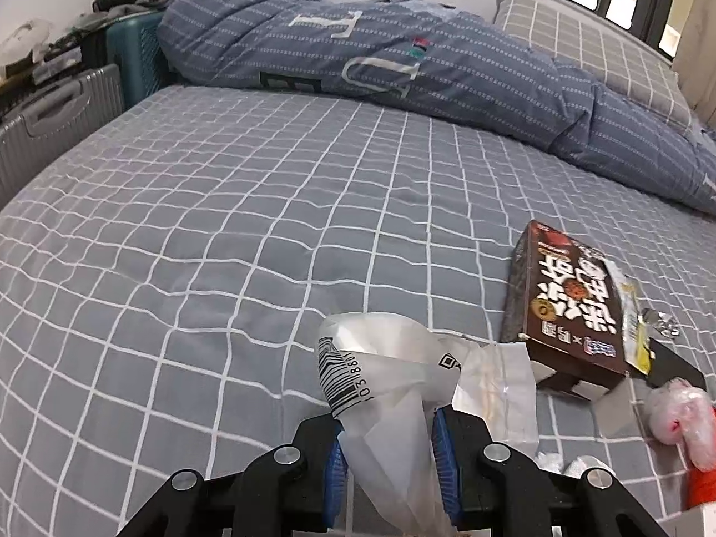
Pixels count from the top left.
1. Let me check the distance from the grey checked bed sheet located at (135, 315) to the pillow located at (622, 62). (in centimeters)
about 117.8 cm
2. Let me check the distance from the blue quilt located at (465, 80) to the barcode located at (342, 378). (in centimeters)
about 67.6 cm
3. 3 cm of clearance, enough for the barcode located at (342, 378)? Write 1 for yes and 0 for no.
1
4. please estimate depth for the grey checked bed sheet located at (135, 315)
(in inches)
about 8.1 in
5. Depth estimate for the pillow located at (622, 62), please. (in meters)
about 0.600 m
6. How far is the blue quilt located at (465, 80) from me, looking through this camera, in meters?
about 0.552 m
